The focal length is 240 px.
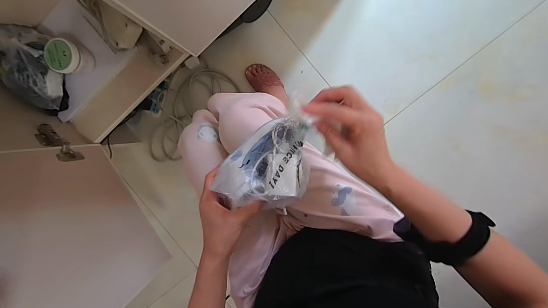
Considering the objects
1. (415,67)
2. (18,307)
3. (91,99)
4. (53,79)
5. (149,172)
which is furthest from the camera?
(149,172)

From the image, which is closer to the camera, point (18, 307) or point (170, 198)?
point (18, 307)

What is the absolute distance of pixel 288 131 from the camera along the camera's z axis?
31.9cm

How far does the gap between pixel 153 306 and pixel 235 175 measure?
3.862 feet

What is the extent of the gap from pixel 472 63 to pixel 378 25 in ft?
0.987

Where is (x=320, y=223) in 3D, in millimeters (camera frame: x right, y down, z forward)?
(79, 117, 399)

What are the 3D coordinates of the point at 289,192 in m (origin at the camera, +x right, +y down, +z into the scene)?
(0.019, 0.048, 0.294)

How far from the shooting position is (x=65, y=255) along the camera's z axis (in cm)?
43.9

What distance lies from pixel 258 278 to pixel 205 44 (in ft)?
1.817

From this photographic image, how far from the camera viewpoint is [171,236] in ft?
3.046

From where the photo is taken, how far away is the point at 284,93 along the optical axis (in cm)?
77.5

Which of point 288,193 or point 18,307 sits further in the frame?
point 18,307

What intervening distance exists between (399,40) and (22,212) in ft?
3.215

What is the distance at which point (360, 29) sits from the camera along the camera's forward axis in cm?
73.9

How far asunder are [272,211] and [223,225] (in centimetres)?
18.5

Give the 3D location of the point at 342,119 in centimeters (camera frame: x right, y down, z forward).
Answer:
(7.8, -3.9, 27.1)

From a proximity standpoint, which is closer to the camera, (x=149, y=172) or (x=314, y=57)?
(x=314, y=57)

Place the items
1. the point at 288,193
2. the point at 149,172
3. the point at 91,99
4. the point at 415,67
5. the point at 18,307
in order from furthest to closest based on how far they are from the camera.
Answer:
the point at 149,172
the point at 415,67
the point at 91,99
the point at 18,307
the point at 288,193

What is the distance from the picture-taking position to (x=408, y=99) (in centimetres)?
75.4

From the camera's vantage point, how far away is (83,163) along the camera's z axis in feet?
1.933

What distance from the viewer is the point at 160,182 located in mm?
898

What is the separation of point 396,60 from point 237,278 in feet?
2.441

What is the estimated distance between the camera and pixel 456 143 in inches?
28.86
